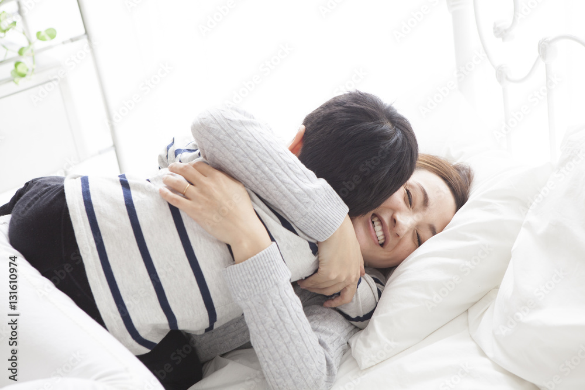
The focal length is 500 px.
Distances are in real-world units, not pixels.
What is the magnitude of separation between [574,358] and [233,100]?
6.03 feet

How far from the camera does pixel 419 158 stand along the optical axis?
1.33 meters

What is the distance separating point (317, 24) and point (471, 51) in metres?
0.71

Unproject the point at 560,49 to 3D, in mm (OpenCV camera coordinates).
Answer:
(737, -400, 1384)

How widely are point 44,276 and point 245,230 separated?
0.37m

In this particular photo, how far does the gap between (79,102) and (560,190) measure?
83.1 inches

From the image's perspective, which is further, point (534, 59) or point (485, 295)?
point (534, 59)

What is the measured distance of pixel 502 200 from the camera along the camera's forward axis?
45.3 inches

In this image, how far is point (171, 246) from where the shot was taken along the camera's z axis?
2.97 feet

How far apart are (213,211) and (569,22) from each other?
107cm

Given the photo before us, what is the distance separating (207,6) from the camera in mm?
2320

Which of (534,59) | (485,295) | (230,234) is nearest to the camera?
(230,234)

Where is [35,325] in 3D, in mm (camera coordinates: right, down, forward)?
(-398, 203, 780)

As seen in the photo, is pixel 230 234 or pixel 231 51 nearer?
pixel 230 234

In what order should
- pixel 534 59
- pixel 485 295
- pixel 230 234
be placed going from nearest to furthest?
pixel 230 234 < pixel 485 295 < pixel 534 59

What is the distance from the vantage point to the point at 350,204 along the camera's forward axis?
41.7 inches

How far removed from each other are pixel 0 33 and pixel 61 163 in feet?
1.97

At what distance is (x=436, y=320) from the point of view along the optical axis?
106 centimetres

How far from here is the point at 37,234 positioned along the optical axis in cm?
91

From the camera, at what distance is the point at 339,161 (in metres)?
1.01

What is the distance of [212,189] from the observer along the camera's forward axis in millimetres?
937

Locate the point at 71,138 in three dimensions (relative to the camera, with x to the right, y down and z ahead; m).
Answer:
(-1.03, -0.26, 2.34)
